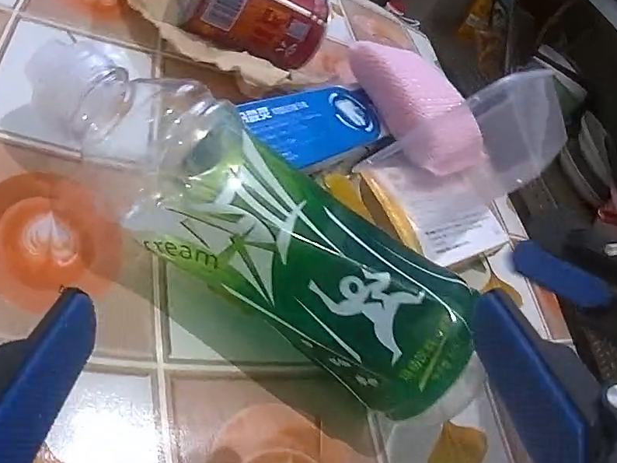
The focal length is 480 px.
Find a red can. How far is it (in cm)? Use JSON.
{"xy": [241, 1], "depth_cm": 29.0}
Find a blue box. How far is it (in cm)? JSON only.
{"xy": [315, 128], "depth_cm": 26.6}
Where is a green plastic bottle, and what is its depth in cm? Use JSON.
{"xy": [215, 201], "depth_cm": 16.8}
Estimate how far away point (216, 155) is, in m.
0.172
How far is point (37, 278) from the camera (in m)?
0.167
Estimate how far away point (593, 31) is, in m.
1.156
